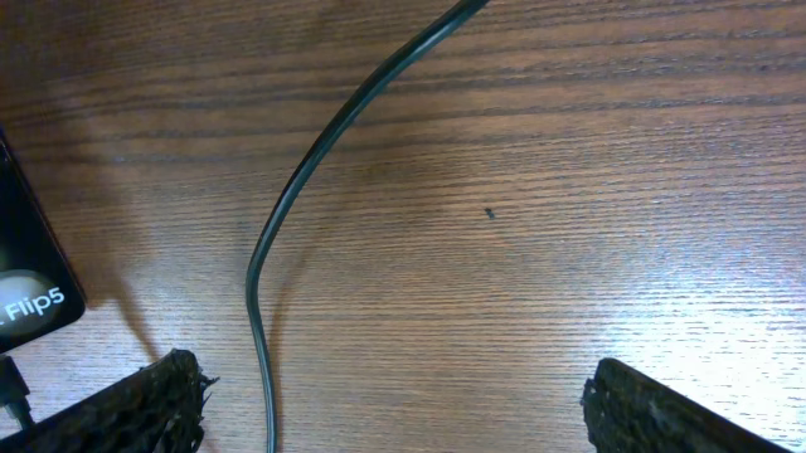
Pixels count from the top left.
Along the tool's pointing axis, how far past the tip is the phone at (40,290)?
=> Approx. 3 in.
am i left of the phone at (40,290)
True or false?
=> False.
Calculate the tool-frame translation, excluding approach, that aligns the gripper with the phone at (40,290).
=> 6 in left; 1 in down.
